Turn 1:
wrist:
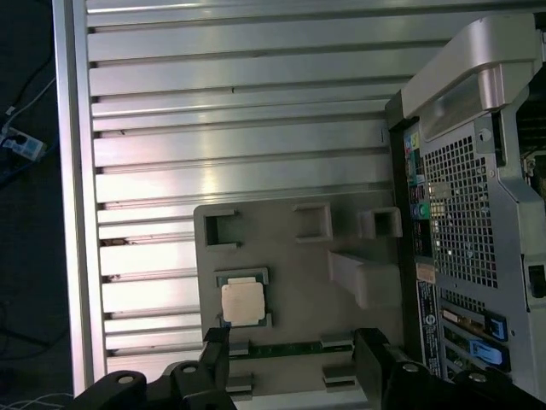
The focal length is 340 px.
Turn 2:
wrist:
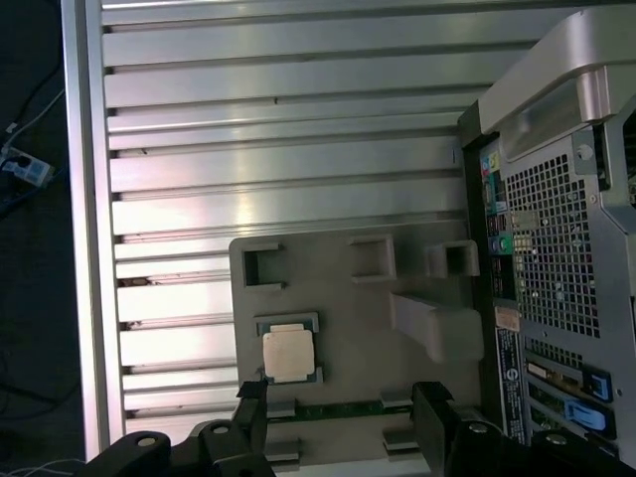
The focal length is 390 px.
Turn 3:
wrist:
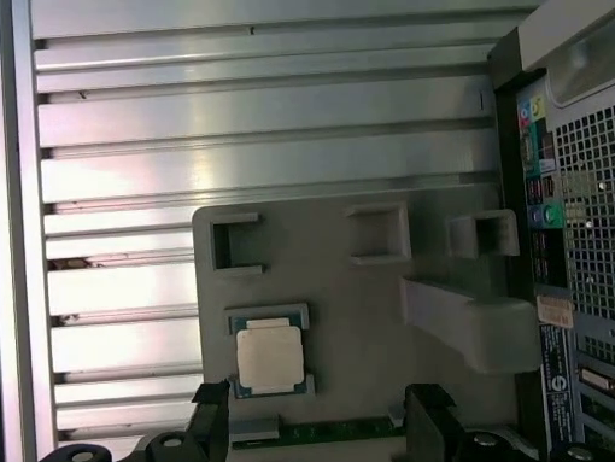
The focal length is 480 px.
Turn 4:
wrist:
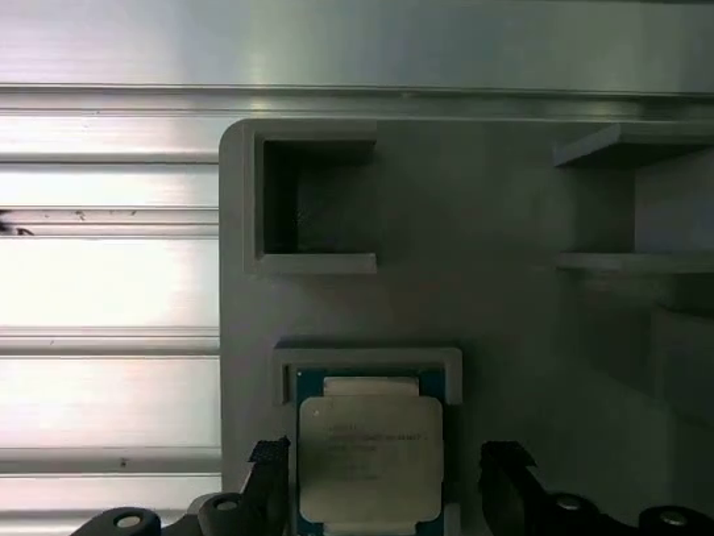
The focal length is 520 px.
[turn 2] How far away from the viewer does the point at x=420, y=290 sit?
35.6 cm
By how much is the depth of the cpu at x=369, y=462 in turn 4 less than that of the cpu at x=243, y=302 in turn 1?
19.0 cm
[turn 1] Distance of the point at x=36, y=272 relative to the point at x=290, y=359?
115.3 cm
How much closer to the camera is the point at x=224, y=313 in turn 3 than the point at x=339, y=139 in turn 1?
5.7 cm
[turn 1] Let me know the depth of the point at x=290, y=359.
35.8 cm
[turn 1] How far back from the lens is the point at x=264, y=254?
36.2 cm
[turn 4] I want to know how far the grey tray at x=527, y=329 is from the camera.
17.0 cm
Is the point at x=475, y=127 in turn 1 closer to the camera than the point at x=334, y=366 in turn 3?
Yes
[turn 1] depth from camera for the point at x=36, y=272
115.1 cm
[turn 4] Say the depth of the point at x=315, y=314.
16.7 cm
